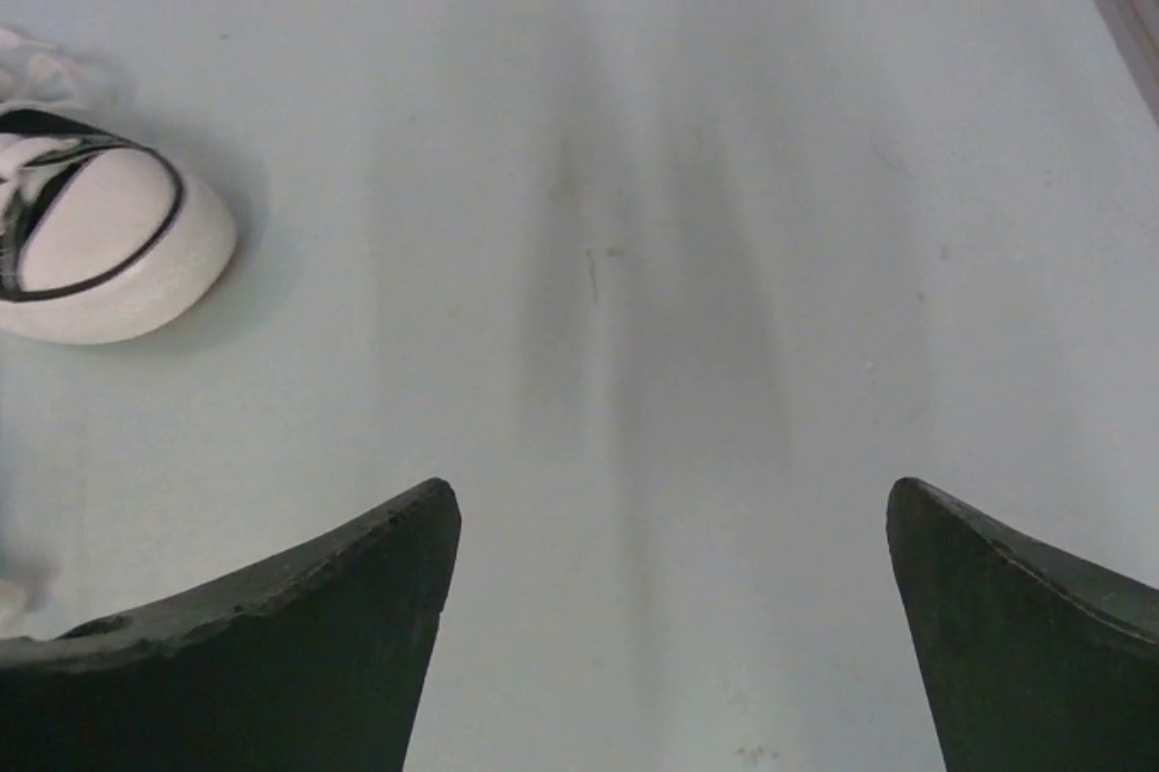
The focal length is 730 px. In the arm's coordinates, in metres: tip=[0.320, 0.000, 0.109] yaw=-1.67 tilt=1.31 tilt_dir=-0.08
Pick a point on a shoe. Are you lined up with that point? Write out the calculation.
Shoe: pixel (87, 229)
Where the gripper would land if it went straight down: (694, 589)
Offset right in the image ~ -0.221 m
Offset up in the image ~ 0.128 m
Image right, in the arm's axes = (cos(yaw), sin(yaw)) = (cos(-1.67), sin(-1.67)) = (-0.099, -0.995)
Image up, in the arm's axes = (-sin(yaw), cos(yaw)) = (0.995, -0.099)
Move = offset right * image right + offset up * image up = -0.221 * (-0.099, -0.995) + 0.128 * (0.995, -0.099) = (0.149, 0.207) m
New position = tip + move = (0.320, 0.000) + (0.149, 0.207) = (0.469, 0.207) m
Length of the move = sqrt(0.149**2 + 0.207**2) = 0.255 m
Lined up (within 0.02 m)? 0.255 >= 0.02, so no
